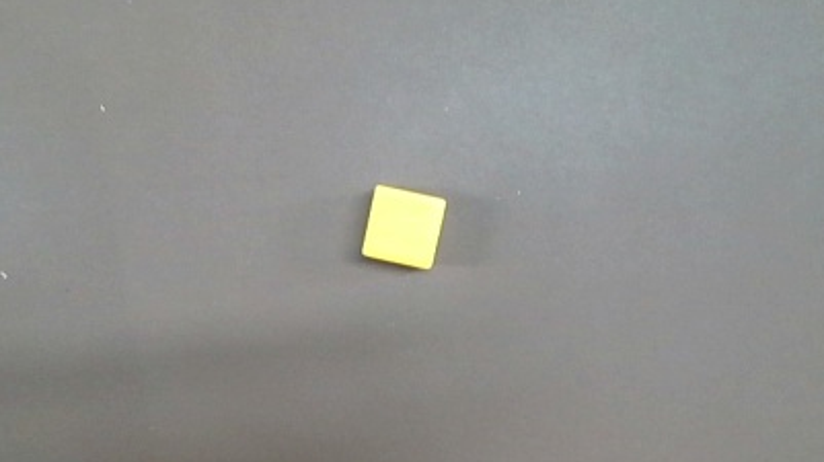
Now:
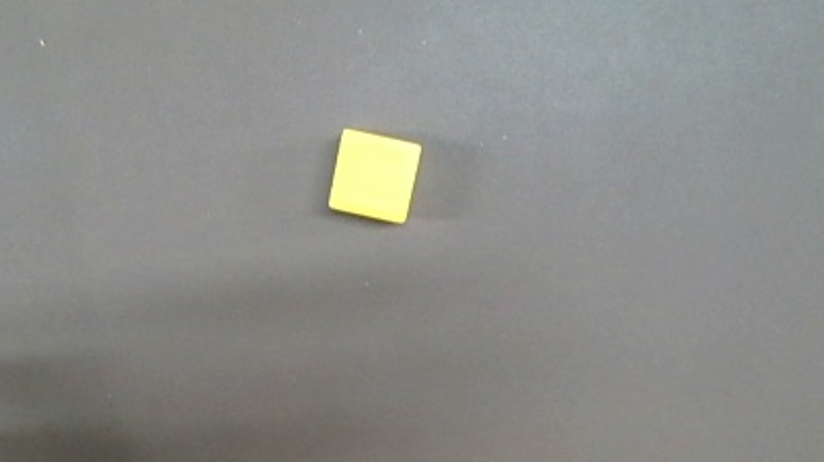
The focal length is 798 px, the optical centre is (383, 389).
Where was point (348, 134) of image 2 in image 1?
[380, 189]
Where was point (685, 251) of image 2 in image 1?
[682, 294]
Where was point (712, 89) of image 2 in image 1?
[703, 150]
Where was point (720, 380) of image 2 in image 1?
[717, 412]
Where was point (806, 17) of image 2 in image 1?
[785, 88]
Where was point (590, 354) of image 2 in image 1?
[598, 388]
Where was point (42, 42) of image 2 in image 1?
[101, 107]
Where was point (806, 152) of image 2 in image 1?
[789, 206]
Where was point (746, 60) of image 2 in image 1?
[734, 125]
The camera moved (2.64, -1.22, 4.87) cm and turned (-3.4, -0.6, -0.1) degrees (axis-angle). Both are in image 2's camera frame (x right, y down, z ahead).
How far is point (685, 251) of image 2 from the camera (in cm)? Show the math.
Match in image 1: (682, 294)
Lens distortion: small
With the camera's turn undone = (682, 294) rotated by (3.4, 0.6, 0.1) degrees = (694, 246)
Shift in x = 694 - 685 = 9 px, too small to triangulate
Depth by eye ≈ 54.8 cm
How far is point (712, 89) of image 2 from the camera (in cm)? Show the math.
Match in image 1: (703, 150)
Lens distortion: small
With the camera's turn undone = (703, 150) rotated by (3.4, 0.6, 0.1) degrees = (720, 97)
Shift in x = 720 - 712 = 8 px, too small to triangulate
Depth by eye ≈ 51.8 cm
